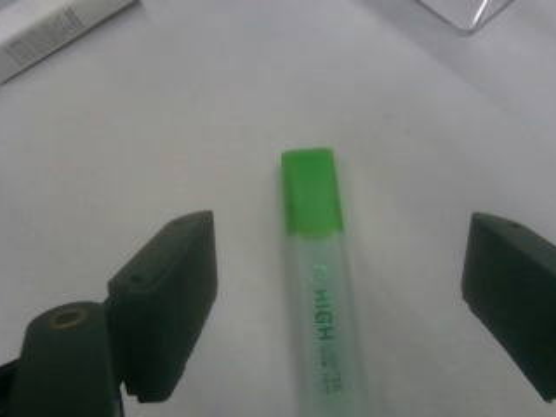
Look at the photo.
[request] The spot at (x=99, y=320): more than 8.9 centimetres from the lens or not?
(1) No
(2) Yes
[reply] (1) No
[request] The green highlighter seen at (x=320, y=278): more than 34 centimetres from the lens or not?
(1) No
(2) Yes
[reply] (1) No
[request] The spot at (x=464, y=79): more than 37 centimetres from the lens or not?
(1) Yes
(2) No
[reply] (2) No
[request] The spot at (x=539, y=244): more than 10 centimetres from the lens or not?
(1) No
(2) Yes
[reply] (1) No
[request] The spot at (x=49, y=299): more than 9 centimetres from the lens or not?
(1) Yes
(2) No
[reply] (1) Yes
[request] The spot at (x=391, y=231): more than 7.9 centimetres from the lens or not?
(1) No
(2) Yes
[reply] (2) Yes
